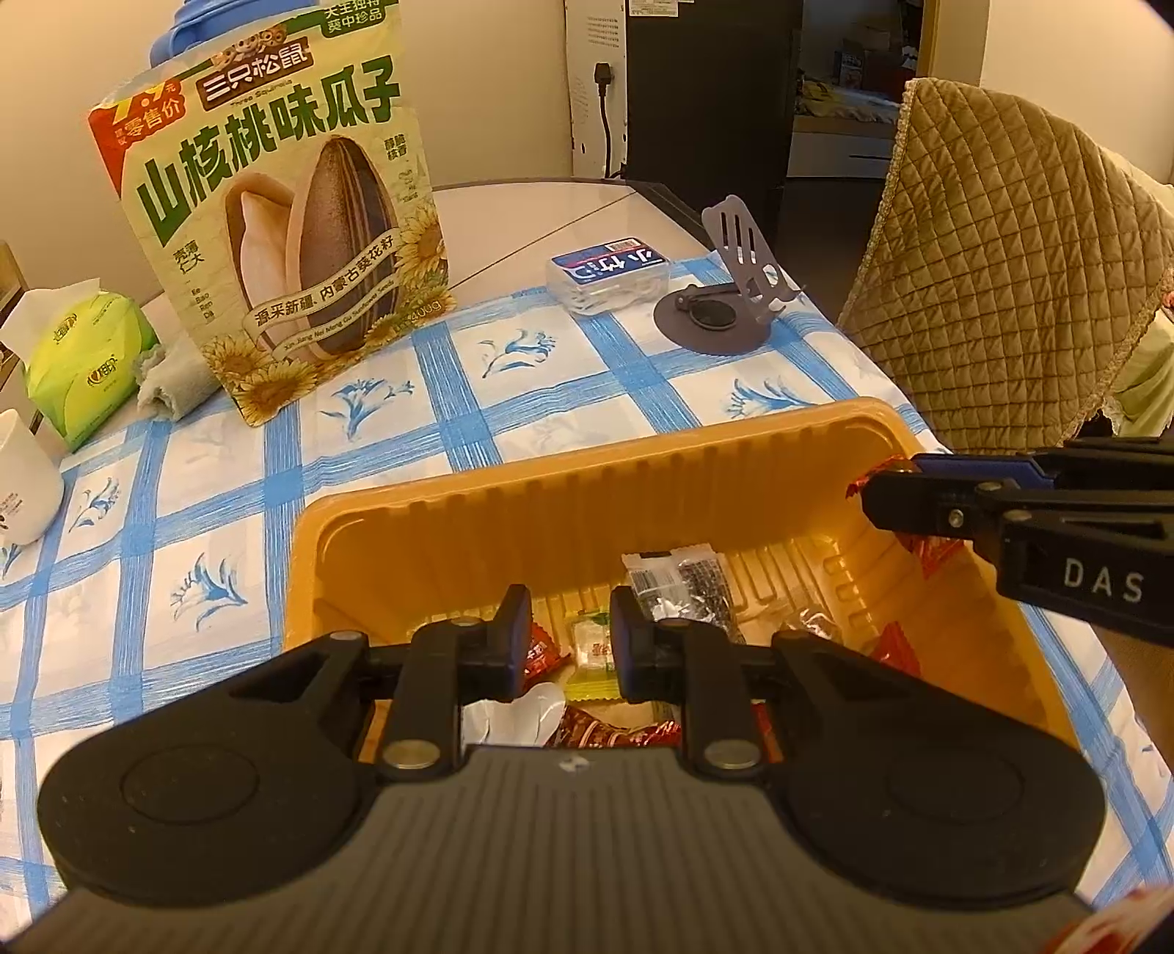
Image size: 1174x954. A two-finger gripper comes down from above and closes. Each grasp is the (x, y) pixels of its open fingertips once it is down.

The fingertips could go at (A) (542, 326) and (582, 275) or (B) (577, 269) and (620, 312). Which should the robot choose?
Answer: B

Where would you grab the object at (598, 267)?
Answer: [[539, 279], [591, 321]]

